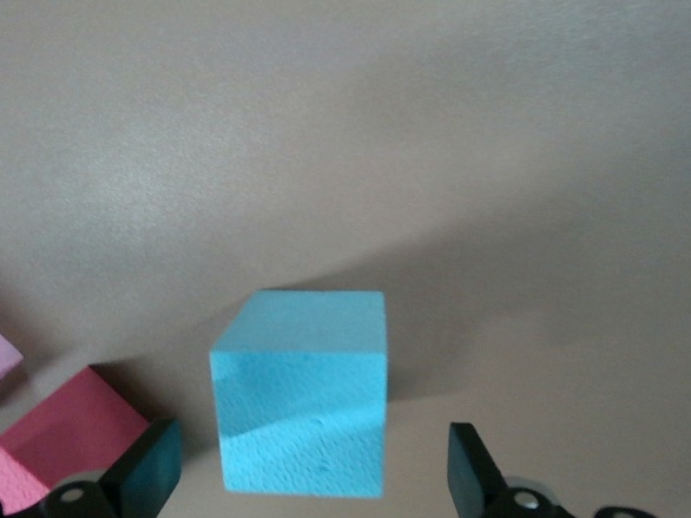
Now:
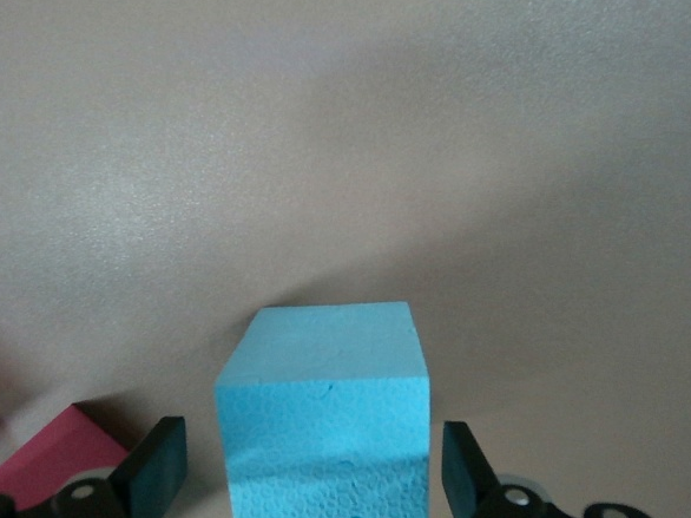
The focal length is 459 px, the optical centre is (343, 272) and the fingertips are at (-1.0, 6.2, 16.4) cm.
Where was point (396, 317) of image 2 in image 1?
[371, 304]
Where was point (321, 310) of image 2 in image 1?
[307, 295]
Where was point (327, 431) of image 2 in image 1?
[302, 394]
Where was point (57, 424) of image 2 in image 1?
[73, 382]
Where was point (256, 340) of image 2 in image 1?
[248, 317]
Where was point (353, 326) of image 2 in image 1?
[332, 309]
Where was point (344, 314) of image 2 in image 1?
[327, 299]
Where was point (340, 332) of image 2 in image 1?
[320, 313]
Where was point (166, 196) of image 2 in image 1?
[178, 189]
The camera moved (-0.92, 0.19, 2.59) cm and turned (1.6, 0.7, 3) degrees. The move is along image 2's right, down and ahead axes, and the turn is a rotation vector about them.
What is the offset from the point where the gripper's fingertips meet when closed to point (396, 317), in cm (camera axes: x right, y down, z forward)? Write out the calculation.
In image 1: (371, 304)
Lens distortion: small
Without the rotation = (371, 304) rotated by (-1.6, -0.7, -3) degrees = (367, 316)
Parallax in x = 367 − 396 = -29 px
Pixels from centre = 367 − 343 = 24 px
Depth = (focal length × move right − pixels from centre × move ahead) ÷ parallax = (459 × (-0.92) − 24 × 2.59) ÷ (-29) = (-422.28 − 62.16) ÷ (-29) = -484.44 ÷ (-29) = 16.7 cm
Right of the camera = (x − centre x) × depth ÷ focal length = (396 − 343) × 16.7 ÷ 459 = 1.9 cm
Down from the camera = (y − centre y) × depth ÷ focal length = (317 − 272) × 16.7 ÷ 459 = 1.6 cm
From the fingertips = (right, down, depth) − fingertips = (1.9, 1.6, 16.7) − (-1.0, 6.2, 16.4) = (2.9, -4.6, 0.3) cm
Would closing now pinch that exact spot? no
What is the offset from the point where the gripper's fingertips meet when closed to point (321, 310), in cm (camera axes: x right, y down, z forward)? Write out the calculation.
In image 1: (307, 295)
Lens distortion: small
Without the rotation = (307, 295) rotated by (-1.6, -0.7, -3) degrees = (303, 310)
Parallax in x = 303 − 321 = -18 px
Pixels from centre = 303 − 343 = -40 px
Depth = (focal length × move right − pixels from centre × move ahead) ÷ parallax = (459 × (-0.92) − (-40) × 2.59) ÷ (-18) = (-422.28 − (-103.6)) ÷ (-18) = -318.68 ÷ (-18) = 17.7 cm
Right of the camera = (x − centre x) × depth ÷ focal length = (321 − 343) × 17.7 ÷ 459 = -0.8 cm
Down from the camera = (y − centre y) × depth ÷ focal length = (310 − 272) × 17.7 ÷ 459 = 1.5 cm
From the fingertips = (right, down, depth) − fingertips = (-0.8, 1.5, 17.7) − (-1.0, 6.2, 16.4) = (0.2, -4.7, 1.3) cm
Would closing now pinch that exact spot? no
